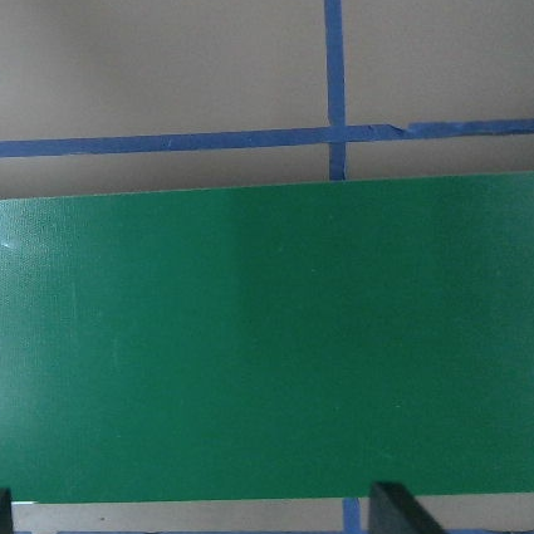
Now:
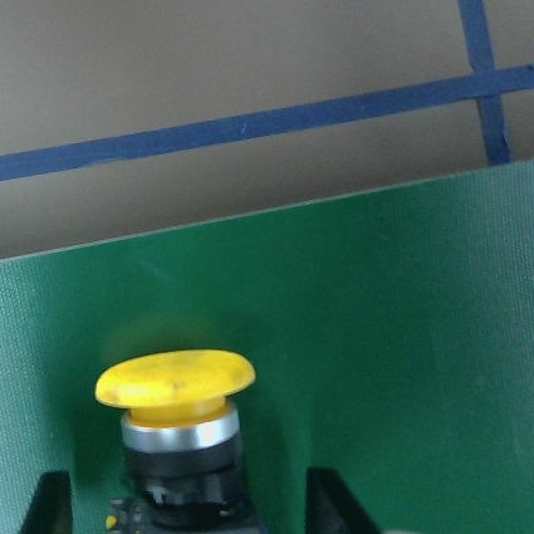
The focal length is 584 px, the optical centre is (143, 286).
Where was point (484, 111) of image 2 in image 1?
[333, 152]
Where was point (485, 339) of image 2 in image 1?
[254, 285]
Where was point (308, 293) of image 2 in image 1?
[157, 243]
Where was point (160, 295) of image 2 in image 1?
[73, 233]
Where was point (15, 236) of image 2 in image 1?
[13, 194]
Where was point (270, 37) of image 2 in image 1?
[196, 85]
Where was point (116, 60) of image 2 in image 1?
[93, 89]
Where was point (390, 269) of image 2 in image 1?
[205, 236]
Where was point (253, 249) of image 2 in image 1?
[129, 214]
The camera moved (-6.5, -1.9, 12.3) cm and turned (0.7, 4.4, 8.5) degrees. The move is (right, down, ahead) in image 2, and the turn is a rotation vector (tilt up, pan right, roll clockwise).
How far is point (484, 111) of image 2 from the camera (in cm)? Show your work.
Match in image 1: (333, 152)
Lens distortion: small
With the camera's turn undone = (333, 152) rotated by (-0.7, -4.4, -8.5) degrees = (264, 139)
Disparity in x = 264 - 484 = -220 px
Pixels from centre = 264 - 143 = 121 px
Depth = (focal length * move right - pixels from centre * move ahead) / disparity = (584 * (-6.5) - 121 * 12.3) / (-220) = (-3796 - 1488.3) / (-220) = -5284.3 / (-220) = 24.0 cm
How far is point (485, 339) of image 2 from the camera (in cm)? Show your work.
Match in image 1: (254, 285)
Lens distortion: small
With the camera's turn undone = (254, 285) rotated by (-0.7, -4.4, -8.5) degrees = (207, 279)
Disparity in x = 207 - 485 = -278 px
Pixels from centre = 207 - 143 = 64 px
Depth = (focal length * move right - pixels from centre * move ahead) / disparity = (584 * (-6.5) - 64 * 12.3) / (-278) = (-3796 - 787.2) / (-278) = -4583.2 / (-278) = 16.5 cm
